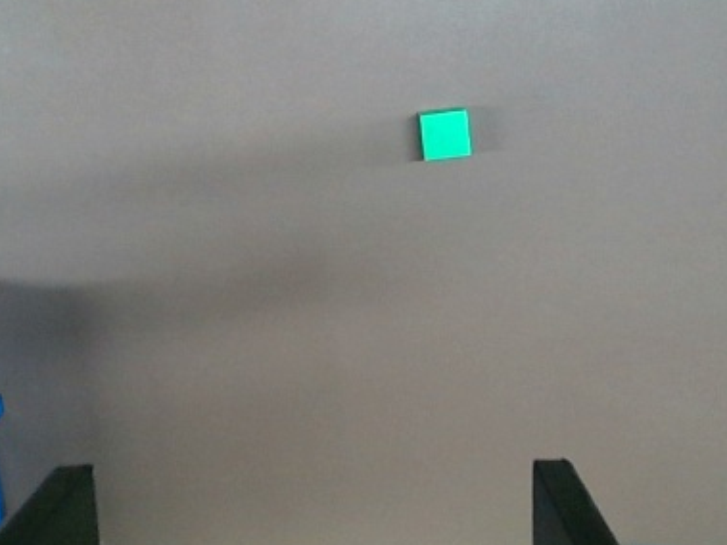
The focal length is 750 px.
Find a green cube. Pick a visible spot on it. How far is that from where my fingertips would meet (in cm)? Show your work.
Where the fingertips would meet: pixel (316, 474), depth ≈ 16.4 cm
Green cube: pixel (444, 129), depth ≈ 56.9 cm
Ahead = object depth - fingertip depth = 56.9 - 16.4 = 40.5 cm
Right of the fingertips ≈ 7.1 cm
Down from the fingertips ≈ -11.7 cm
Distance = sqrt(ahead^2 + right^2 + down^2) = sqrt(40.5^2 + 7.1^2 + (-11.7)^2) = 42.7 cm
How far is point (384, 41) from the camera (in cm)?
58.1
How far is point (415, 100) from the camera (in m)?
0.591
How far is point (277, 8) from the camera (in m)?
0.579
